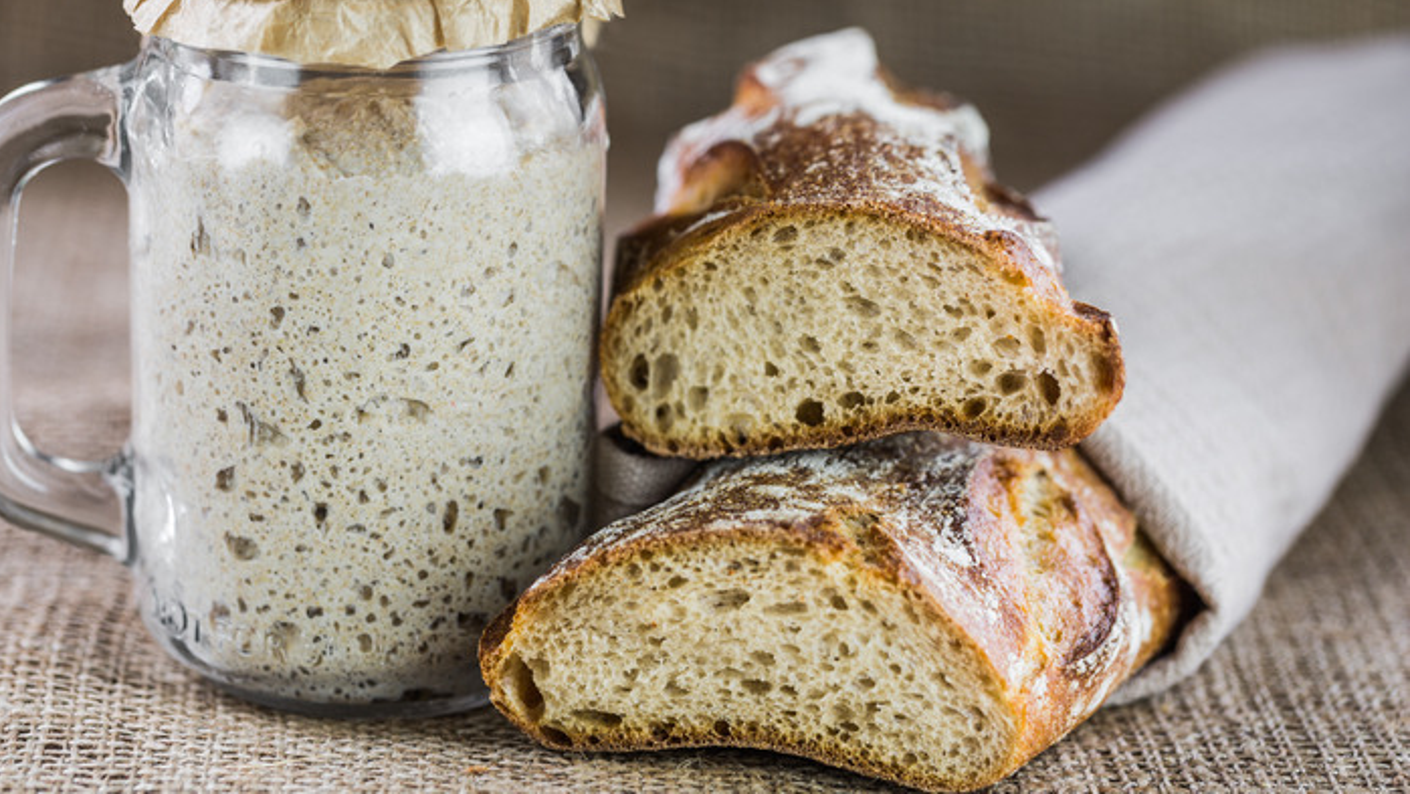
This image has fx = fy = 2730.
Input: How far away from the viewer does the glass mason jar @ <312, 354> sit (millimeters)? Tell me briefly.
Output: Roughly 458 millimetres from the viewpoint.
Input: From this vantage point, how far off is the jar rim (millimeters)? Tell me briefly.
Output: Somewhere near 451 millimetres.
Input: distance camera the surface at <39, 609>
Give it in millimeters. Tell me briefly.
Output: 530 millimetres, roughly.
